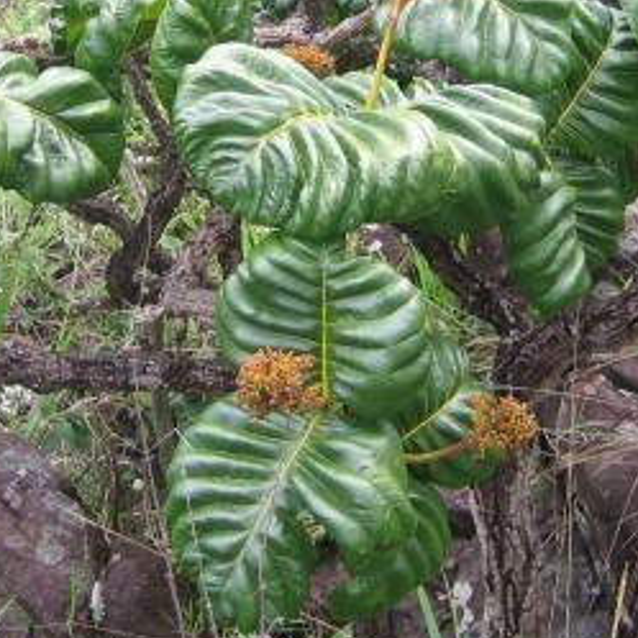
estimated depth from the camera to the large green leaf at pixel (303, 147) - 1.20 m
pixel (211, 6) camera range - 1.35 m
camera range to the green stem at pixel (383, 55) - 1.28 m
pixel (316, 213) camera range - 1.19 m
